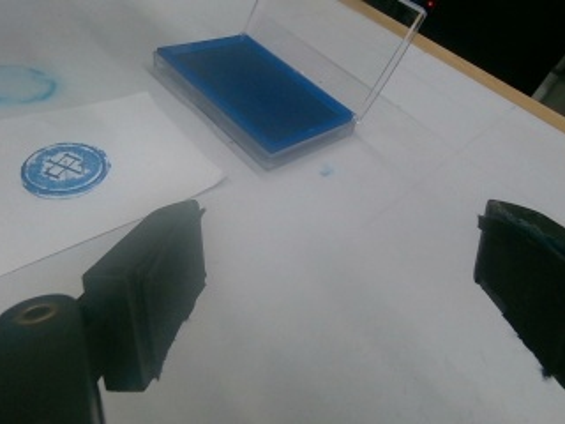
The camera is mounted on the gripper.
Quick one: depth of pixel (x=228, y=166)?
about 0.242m
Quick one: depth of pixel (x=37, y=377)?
about 0.050m
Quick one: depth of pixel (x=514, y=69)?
about 1.462m
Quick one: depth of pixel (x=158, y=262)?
about 0.072m
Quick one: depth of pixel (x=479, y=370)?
about 0.177m
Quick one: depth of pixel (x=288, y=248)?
about 0.208m
